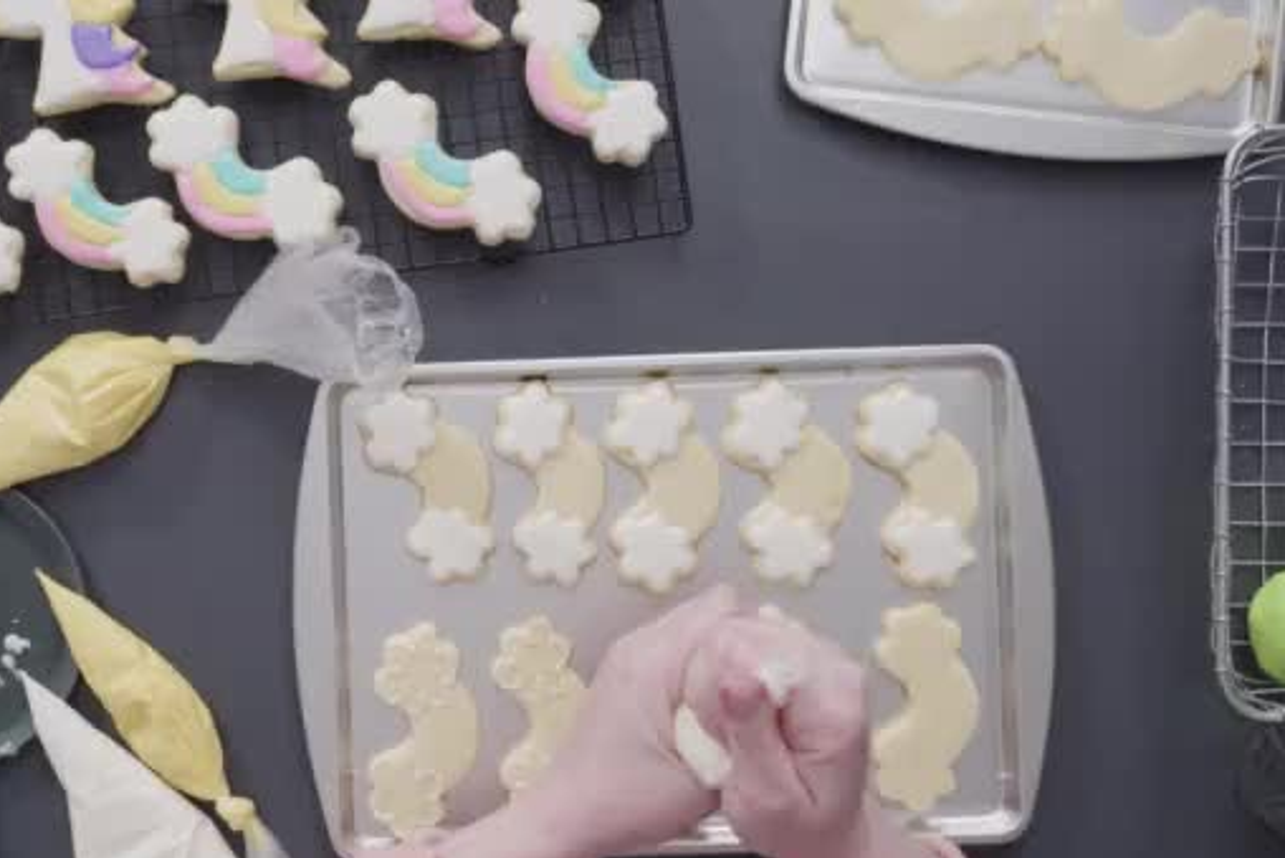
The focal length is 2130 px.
- Length of the straight line joining the piping bag near (137, 370) and the white sugar cookie near (927, 707) in mm? A rough figure will do.
= 459
- Distance of the piping bag near (137, 370) from the lens in mm? A rough figure will do.
= 1145
- Does the white sugar cookie near (927, 707) lie beyond 600 mm of the camera? Answer yes or no.
= Yes.
- How far away from the viewer does the metal baking sheet near (598, 613) sit in mm? A rough figure will do.
= 1141
- Say the depth of the surface at (370, 370). Answer in mm. A rough figure will do.
= 1132
- what depth is the surface at (992, 499) at
Answer in mm. A rough figure will do.
= 1140
